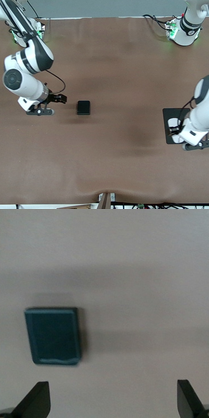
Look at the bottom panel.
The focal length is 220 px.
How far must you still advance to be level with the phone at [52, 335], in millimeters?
~125 mm
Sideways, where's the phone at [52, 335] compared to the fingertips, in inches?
left by 3.4 in
